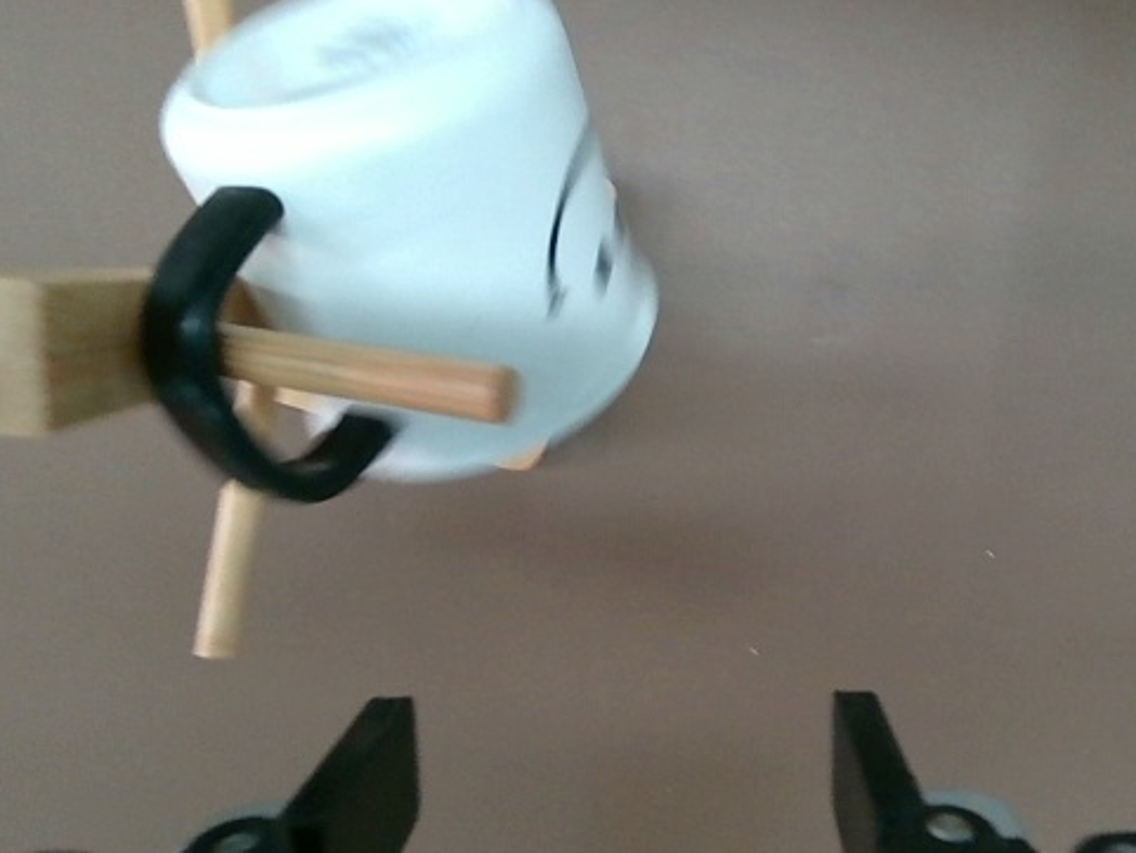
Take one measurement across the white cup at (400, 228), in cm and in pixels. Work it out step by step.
Actual size: about 7.7 cm
Endpoints: (254, 293), (596, 143)
Size in pixels = sqrt((596 - 254)^2 + (293 - 143)^2) = 373 px
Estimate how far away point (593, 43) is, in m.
0.461
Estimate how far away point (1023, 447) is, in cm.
50.2
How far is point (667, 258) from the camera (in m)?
0.478
